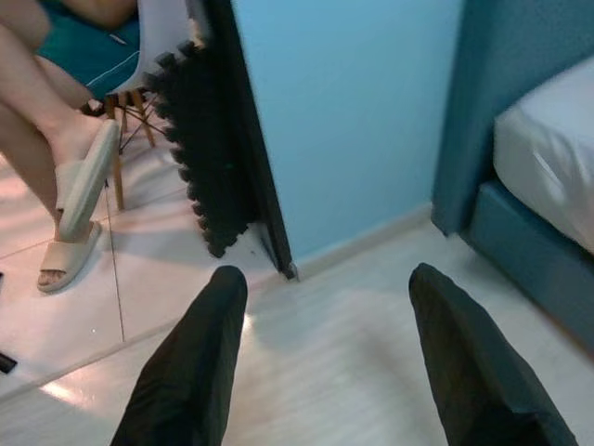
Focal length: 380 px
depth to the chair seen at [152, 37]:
84.3cm
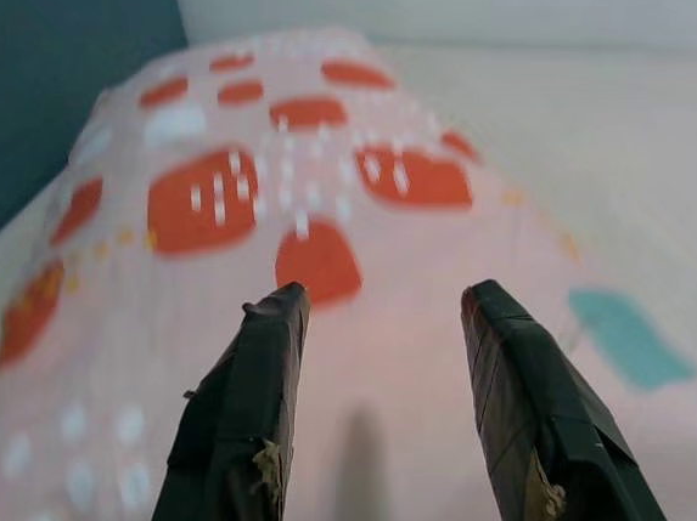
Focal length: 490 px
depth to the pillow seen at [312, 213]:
24.0cm
